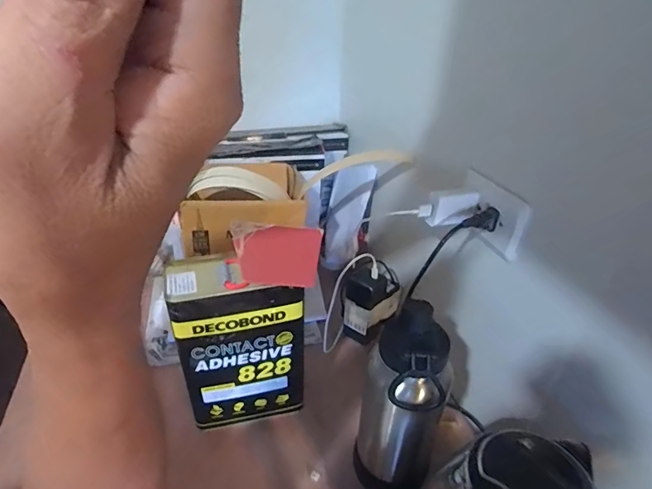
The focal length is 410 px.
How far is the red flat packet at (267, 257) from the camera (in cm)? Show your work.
Opposite edges: (233, 260), (319, 258)
Real size ≈ 10.2 cm
Apparent size = √((319 − 233)² + (260 − 258)²) = 86 px
Depth = focal length × real size / apparent size = 410 × 10.2 / 86 = 48.6 cm
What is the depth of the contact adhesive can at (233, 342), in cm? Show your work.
Opposite edges: (225, 257), (225, 426)
Real size ≈ 23.3 cm
Apparent size = 426 − 257 = 169 px
Depth = focal length × real size / apparent size = 410 × 23.3 / 169 = 56.5 cm
